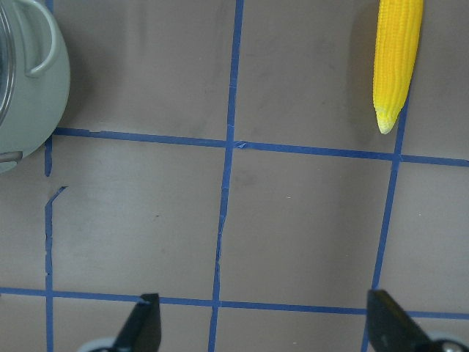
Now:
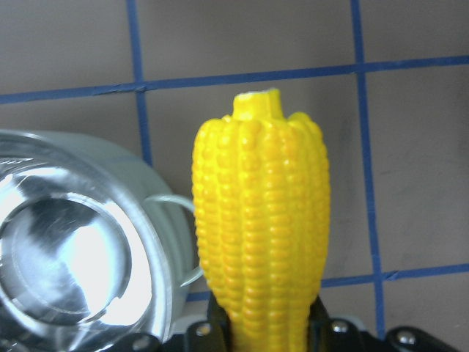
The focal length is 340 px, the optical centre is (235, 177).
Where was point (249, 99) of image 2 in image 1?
out of view
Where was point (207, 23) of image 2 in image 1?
out of view
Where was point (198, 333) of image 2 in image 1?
on the gripper
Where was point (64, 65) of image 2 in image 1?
out of view
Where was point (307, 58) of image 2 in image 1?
out of view
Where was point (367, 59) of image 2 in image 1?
out of view
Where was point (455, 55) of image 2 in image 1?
out of view
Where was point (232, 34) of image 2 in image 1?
out of view
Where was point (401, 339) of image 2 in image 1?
on the gripper
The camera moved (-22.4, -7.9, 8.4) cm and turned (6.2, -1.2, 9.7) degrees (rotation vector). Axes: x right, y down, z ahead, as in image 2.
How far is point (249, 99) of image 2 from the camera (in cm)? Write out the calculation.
Match in image 1: out of view, so can't triangulate
Depth ≈ 11.6 cm
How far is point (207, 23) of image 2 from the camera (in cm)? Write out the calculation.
Match in image 1: out of view, so can't triangulate
Depth ≈ 37.5 cm
